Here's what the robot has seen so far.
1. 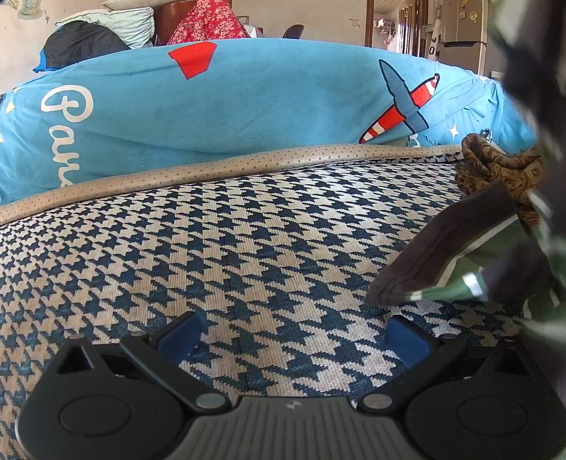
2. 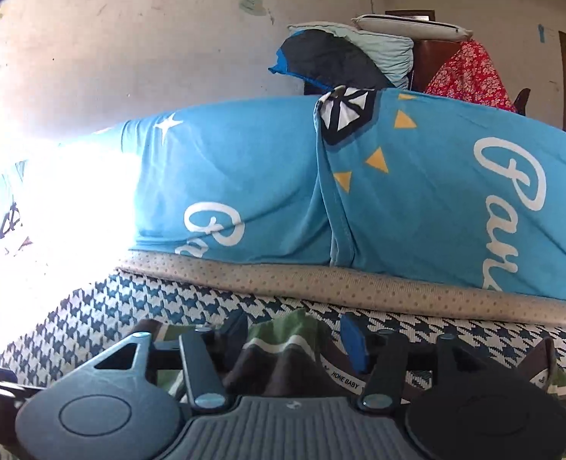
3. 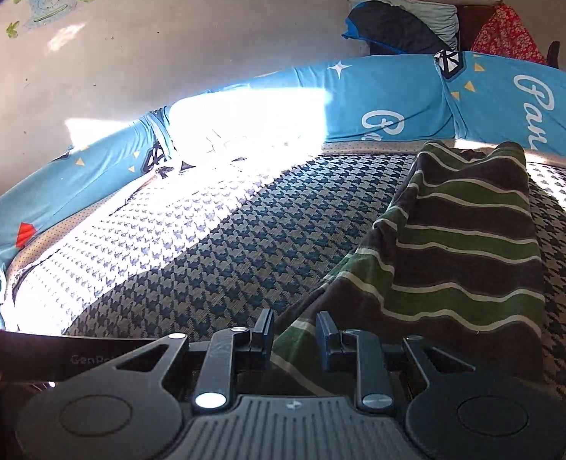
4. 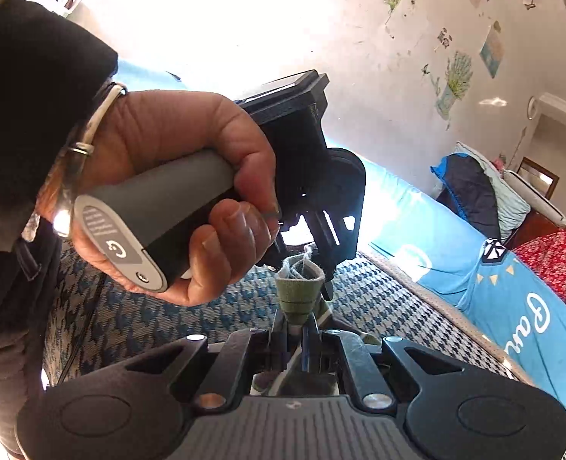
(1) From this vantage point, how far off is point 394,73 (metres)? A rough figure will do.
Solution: I'd estimate 1.09 metres.
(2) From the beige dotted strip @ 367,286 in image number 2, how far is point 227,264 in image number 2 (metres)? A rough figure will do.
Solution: Somewhere around 0.14 metres.
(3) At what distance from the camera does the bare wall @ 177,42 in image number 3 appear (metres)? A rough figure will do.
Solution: It's 0.80 metres away.
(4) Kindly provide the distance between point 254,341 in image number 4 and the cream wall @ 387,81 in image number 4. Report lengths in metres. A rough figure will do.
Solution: 1.33 metres or so.
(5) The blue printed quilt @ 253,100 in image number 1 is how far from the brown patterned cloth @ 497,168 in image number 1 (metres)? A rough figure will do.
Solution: roughly 0.32 metres
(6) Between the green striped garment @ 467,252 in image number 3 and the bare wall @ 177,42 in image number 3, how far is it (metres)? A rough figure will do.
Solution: About 1.06 metres apart.
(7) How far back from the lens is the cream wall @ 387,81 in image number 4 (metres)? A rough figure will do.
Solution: The cream wall @ 387,81 in image number 4 sits about 1.10 metres away.
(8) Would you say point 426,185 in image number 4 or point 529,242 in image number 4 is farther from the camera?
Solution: It's point 426,185 in image number 4.
